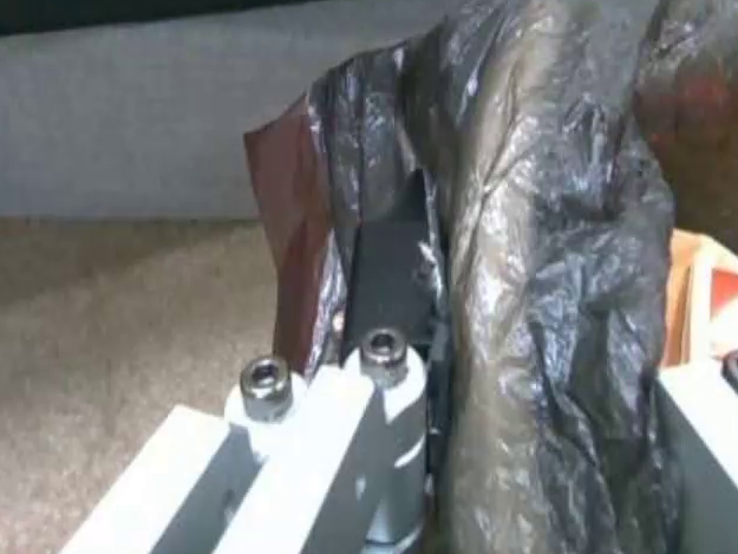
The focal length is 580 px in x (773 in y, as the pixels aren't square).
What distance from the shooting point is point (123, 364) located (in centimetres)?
60.0

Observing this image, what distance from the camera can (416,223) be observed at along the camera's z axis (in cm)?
13.4

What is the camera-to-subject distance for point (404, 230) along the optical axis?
0.433 feet

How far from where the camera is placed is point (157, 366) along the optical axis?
0.604 metres

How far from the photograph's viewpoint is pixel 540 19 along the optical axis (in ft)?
0.406

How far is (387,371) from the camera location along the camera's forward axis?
0.329ft
